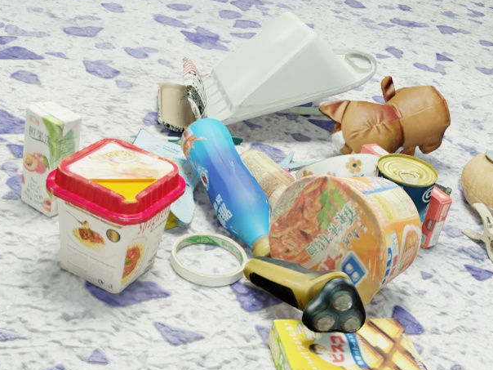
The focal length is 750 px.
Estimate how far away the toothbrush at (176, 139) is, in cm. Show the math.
Edge pixels: (126, 136), (243, 140)
Actual size parallel to the image plane ≈ 16.7 cm
Apparent size = √((243 − 126)² + (140 − 136)²) = 117 px
Distance = focal length × actual size / apparent size = 750 × 16.7 / 117 = 107.1 cm
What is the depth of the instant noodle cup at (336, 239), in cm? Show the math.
Edge pixels: (269, 239), (421, 239)
Actual size parallel to the image plane ≈ 16.8 cm
Apparent size = 421 − 269 = 152 px
Distance = focal length × actual size / apparent size = 750 × 16.8 / 152 = 82.9 cm
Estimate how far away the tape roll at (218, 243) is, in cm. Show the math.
Edge pixels: (169, 259), (247, 259)
Actual size parallel to the image plane ≈ 8.7 cm
Apparent size = 247 − 169 = 78 px
Distance = focal length × actual size / apparent size = 750 × 8.7 / 78 = 83.7 cm
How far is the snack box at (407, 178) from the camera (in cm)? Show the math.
Edge pixels: (371, 143), (436, 244)
Actual size parallel to the image plane ≈ 16.1 cm
Apparent size = √((436 − 371)² + (244 − 143)²) = 120 px
Distance = focal length × actual size / apparent size = 750 × 16.1 / 120 = 100.6 cm
